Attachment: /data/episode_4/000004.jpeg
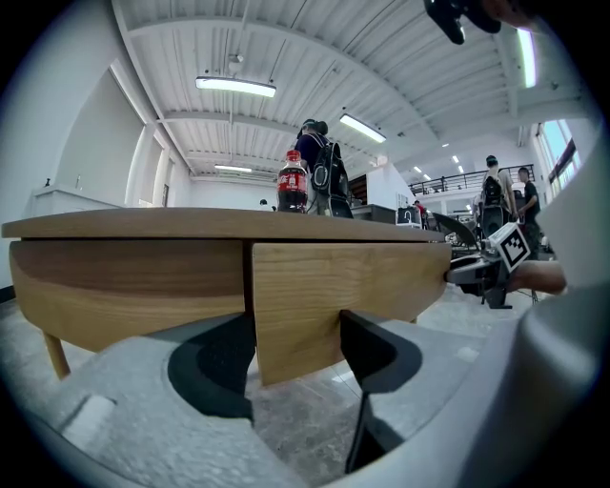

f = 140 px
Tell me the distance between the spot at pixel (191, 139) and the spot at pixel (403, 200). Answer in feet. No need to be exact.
Around 24 ft.
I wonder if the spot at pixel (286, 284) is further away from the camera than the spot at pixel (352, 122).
no
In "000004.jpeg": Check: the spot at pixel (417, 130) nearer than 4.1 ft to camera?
no
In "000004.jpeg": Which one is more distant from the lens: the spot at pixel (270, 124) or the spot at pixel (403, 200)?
The spot at pixel (403, 200), by depth.
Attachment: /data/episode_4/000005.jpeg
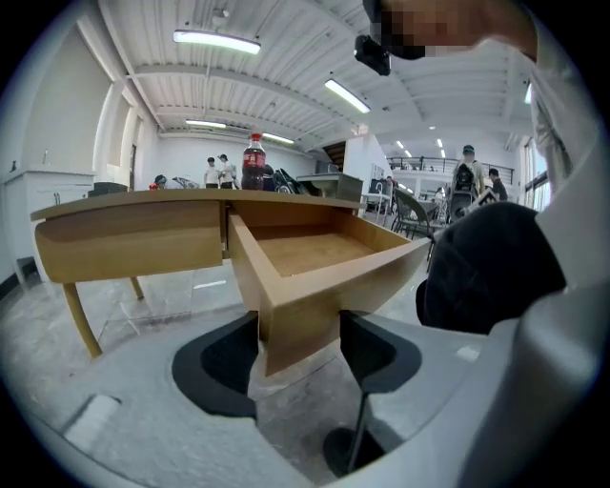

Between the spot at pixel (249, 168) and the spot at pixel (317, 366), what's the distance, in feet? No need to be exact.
That's roughly 2 ft.
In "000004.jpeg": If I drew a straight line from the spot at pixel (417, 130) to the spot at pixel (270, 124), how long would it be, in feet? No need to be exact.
roughly 11 ft
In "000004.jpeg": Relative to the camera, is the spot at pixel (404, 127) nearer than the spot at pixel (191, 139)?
yes
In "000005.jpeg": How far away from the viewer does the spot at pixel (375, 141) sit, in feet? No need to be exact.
I'd estimate 13 ft.
